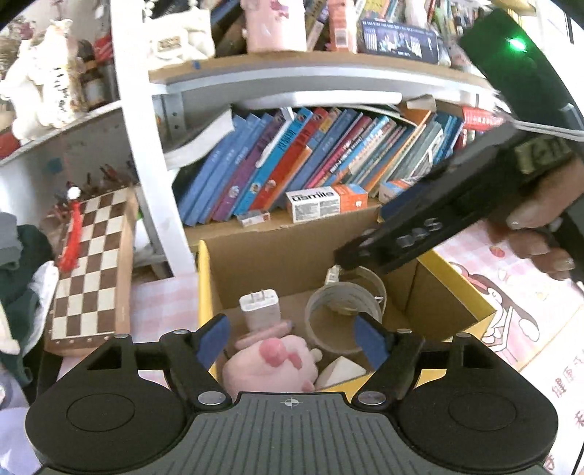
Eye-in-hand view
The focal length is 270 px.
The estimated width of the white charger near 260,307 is 42 millimeters.
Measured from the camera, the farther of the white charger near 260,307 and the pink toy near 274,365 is the white charger.
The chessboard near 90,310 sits 288 millimeters from the camera.
